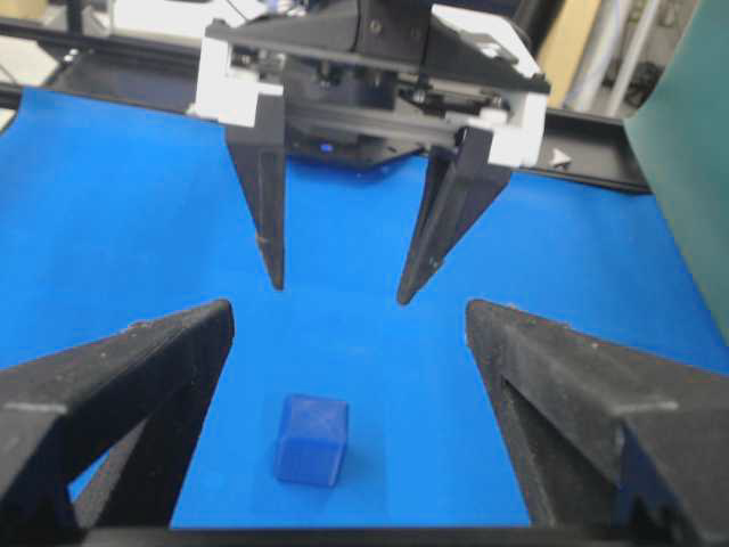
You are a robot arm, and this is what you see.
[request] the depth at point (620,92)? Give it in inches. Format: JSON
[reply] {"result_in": 103.3}
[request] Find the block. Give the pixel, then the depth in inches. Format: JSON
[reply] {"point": [310, 438], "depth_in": 16.8}
